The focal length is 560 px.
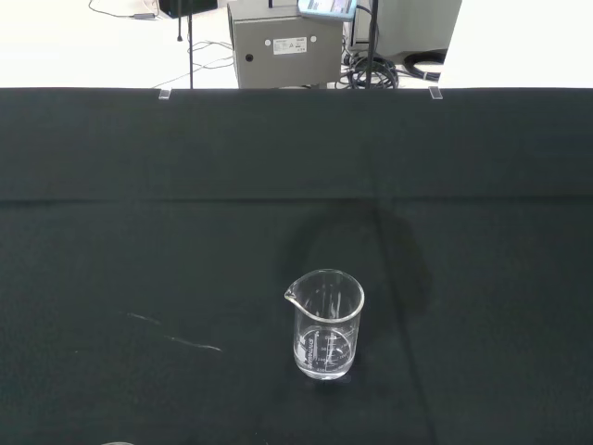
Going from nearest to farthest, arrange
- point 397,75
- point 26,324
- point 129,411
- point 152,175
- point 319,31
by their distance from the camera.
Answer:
point 129,411 → point 26,324 → point 152,175 → point 319,31 → point 397,75

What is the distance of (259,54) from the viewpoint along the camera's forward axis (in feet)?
6.690

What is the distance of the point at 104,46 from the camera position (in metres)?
2.788

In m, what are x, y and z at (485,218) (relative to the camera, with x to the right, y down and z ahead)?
(0.259, -0.007, 0.790)

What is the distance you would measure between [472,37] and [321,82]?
1.853 ft

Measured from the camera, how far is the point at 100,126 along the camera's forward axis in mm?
952

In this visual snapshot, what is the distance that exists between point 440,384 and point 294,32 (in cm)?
167.1

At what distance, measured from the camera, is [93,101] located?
1.014 metres

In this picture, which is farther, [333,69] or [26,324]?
[333,69]

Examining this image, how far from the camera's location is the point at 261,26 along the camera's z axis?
78.04 inches

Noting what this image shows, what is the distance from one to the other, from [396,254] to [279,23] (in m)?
1.474

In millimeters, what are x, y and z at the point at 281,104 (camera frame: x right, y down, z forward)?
(-32, -217, 1026)

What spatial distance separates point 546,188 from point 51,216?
70.6cm

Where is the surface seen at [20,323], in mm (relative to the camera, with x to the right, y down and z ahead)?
(-308, 111, 634)

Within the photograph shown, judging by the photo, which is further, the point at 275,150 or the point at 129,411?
the point at 275,150

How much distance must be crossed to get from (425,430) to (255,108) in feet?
2.129

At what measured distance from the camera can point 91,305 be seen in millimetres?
655

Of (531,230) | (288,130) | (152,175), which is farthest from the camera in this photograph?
(288,130)

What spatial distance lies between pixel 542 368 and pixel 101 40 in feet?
9.098

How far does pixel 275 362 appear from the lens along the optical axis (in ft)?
1.970

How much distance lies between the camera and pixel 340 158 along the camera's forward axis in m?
0.898

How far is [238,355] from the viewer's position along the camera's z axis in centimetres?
60.6

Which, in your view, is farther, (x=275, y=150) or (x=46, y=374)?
(x=275, y=150)
